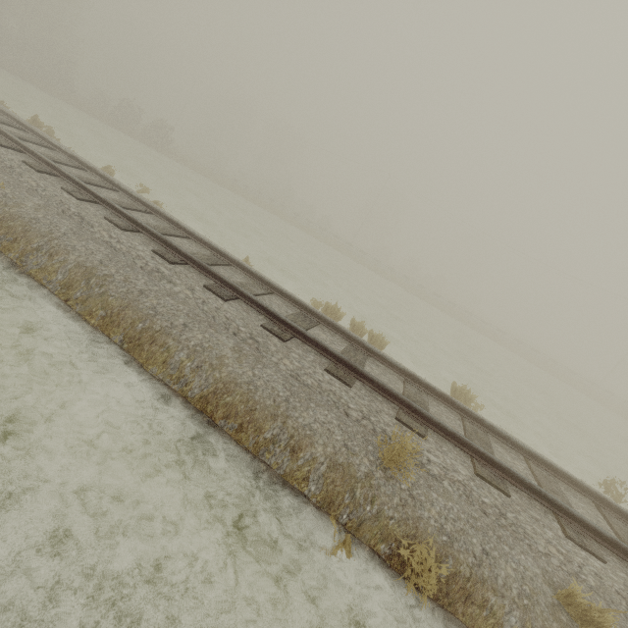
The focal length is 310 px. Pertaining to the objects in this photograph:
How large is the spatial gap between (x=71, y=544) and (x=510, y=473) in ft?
19.3

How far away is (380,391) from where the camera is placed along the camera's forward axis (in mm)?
5637

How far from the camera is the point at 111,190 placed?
29.0ft

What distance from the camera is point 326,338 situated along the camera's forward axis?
6922 mm

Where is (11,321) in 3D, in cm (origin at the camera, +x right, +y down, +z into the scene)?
(-442, 11, 459)

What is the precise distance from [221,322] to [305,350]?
159 centimetres

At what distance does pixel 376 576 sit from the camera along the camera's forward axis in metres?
3.56

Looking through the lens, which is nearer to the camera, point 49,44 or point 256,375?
point 256,375

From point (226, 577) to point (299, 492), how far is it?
1100 millimetres

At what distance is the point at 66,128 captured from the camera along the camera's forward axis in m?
20.7

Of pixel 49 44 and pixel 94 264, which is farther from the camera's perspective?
pixel 49 44

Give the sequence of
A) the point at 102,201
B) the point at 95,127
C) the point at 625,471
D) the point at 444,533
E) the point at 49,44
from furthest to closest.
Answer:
the point at 49,44, the point at 95,127, the point at 625,471, the point at 102,201, the point at 444,533

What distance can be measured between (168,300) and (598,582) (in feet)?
23.9

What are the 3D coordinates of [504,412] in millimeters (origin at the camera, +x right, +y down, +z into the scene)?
(8210, 4242, 13508)

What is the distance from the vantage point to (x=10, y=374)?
13.2 ft

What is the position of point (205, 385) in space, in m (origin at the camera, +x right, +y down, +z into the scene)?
(-1.50, 0.99, 4.35)

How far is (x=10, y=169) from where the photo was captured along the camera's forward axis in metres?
6.79

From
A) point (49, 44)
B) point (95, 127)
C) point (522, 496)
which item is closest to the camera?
point (522, 496)

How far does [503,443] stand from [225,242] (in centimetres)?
1385

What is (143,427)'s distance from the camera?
13.4 feet

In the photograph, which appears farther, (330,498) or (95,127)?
(95,127)
